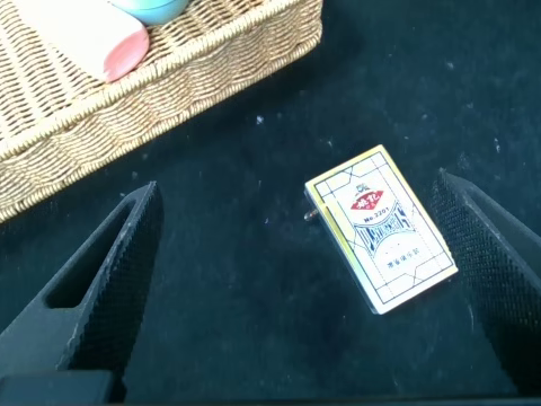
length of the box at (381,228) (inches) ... 4
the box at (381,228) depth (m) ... 0.24
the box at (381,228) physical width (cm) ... 6
